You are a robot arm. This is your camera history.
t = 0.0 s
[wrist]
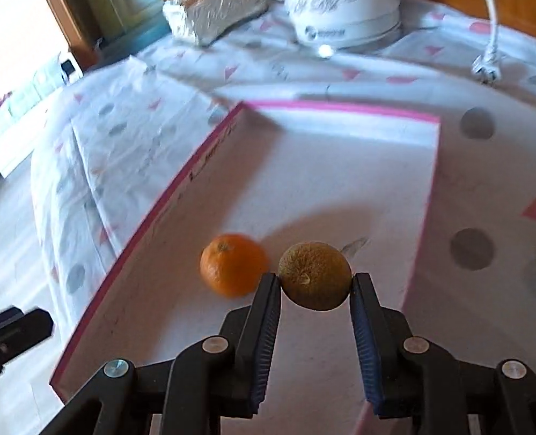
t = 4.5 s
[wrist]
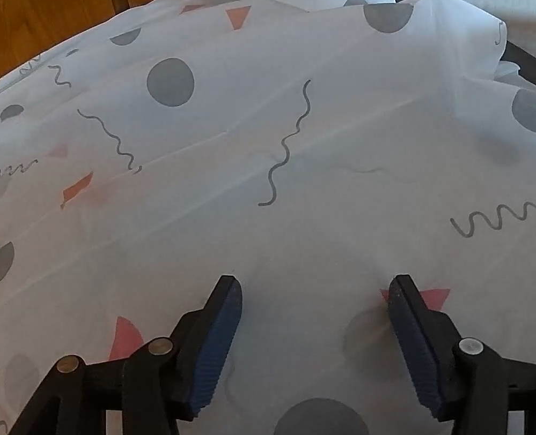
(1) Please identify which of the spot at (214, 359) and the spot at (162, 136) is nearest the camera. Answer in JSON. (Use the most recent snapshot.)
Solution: {"estimate": "spot at (214, 359)"}
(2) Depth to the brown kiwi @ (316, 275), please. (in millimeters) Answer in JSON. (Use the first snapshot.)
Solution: {"estimate_mm": 107}
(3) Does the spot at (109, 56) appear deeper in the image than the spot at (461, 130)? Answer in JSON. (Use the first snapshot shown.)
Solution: {"estimate": true}
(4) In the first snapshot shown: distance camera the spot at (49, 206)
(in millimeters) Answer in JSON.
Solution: {"estimate_mm": 365}
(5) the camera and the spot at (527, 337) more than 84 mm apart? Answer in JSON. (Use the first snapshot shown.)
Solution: {"estimate": true}
